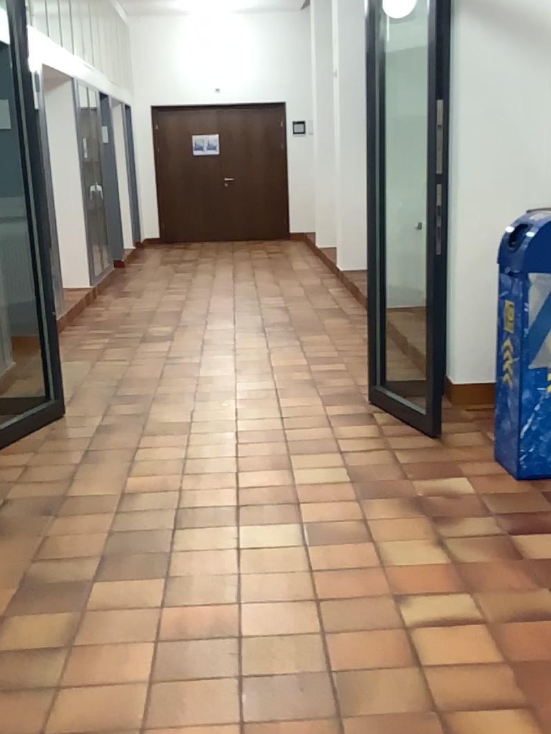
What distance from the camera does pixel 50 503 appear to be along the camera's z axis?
446cm

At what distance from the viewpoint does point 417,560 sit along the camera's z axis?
3.72 meters

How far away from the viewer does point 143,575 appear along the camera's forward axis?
367cm

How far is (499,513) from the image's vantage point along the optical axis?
13.7 feet

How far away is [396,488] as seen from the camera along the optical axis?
4508 mm

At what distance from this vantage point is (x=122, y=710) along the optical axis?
2771mm

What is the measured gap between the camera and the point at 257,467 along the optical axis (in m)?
4.80

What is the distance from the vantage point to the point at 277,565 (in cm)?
372

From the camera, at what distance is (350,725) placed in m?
2.64
